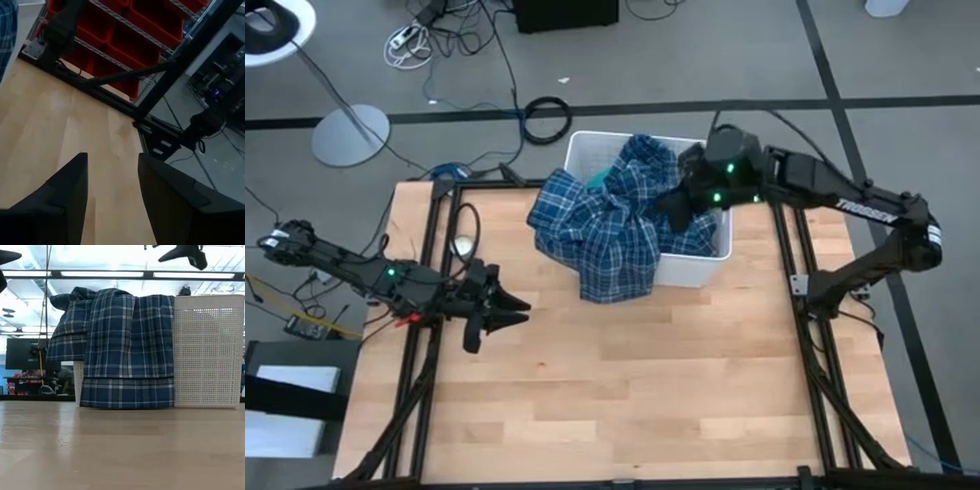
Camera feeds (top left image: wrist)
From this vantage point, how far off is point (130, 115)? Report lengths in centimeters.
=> 81 cm.
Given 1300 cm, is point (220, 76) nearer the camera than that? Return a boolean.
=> True
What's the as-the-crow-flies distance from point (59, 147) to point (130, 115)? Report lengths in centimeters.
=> 39 cm.
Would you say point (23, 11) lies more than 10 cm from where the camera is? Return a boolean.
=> True
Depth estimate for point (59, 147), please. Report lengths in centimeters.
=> 46 cm.
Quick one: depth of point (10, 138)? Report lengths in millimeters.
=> 395 mm.
